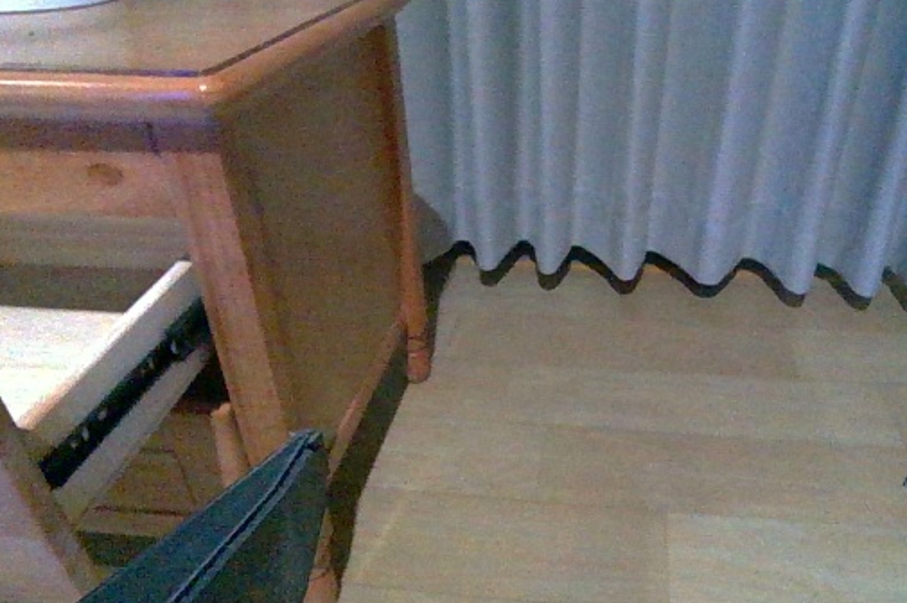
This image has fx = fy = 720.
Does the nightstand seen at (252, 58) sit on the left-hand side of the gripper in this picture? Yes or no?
yes
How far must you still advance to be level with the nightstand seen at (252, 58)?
39.6 centimetres
